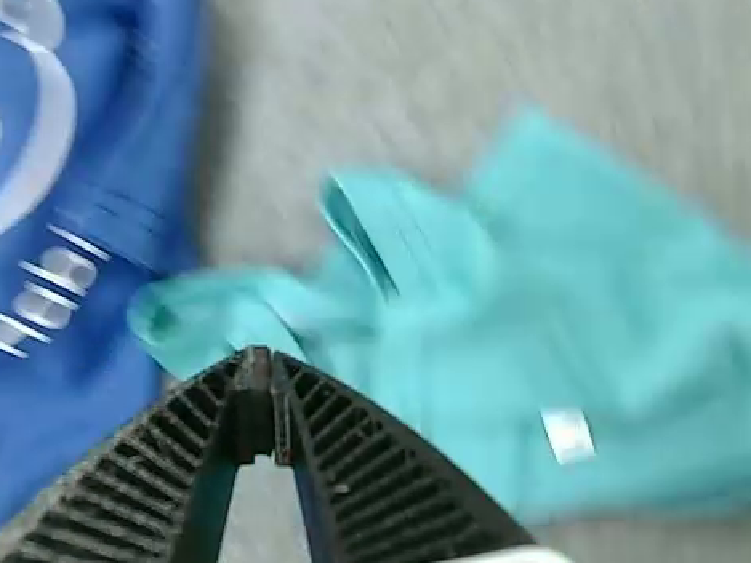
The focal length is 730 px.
After the wrist spins the camera 360 degrees about its viewing axis, where does the teal shirt at [639, 293] appear, left or right?
Answer:
right
Going by the picture, should the teal shirt at [639, 293] be shifted right or left to make it less off-centre?
Answer:
left
